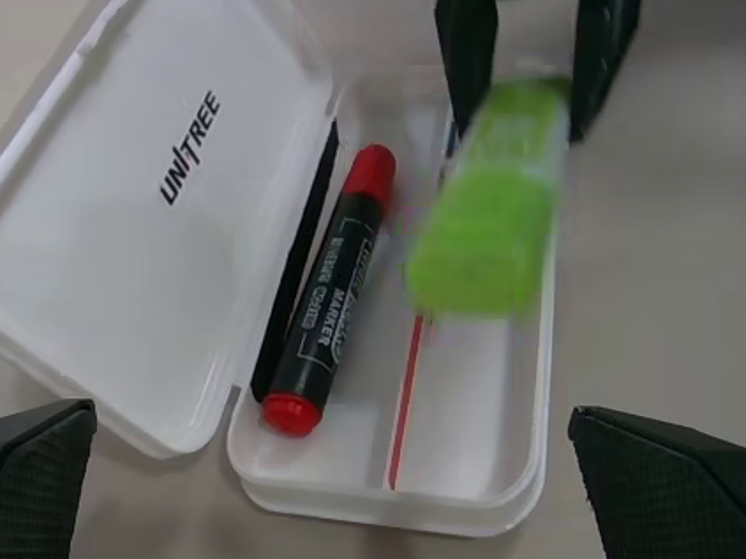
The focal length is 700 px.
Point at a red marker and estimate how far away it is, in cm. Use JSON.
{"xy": [328, 297], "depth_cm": 24.0}
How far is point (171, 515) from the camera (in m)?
0.225
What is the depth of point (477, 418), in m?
0.212
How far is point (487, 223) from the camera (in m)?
0.160
